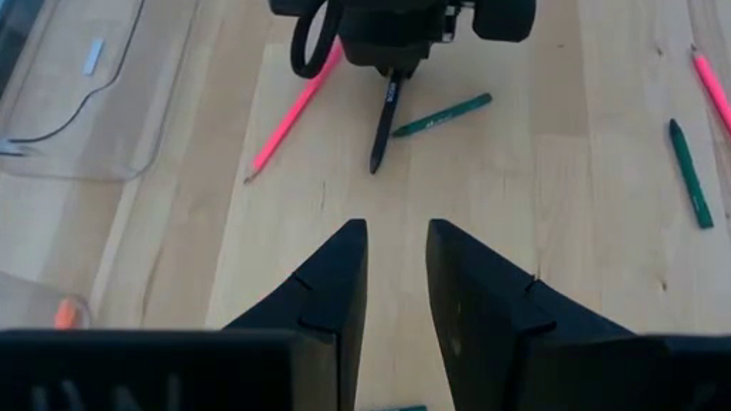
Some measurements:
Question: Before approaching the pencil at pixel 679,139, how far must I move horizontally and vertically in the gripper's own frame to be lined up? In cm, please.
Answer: 24.5cm right and 4.9cm down.

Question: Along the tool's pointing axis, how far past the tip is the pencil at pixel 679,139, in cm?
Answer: 25.1cm.

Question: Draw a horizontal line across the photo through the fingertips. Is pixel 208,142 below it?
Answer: No.

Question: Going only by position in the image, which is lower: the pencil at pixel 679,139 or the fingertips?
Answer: The fingertips.

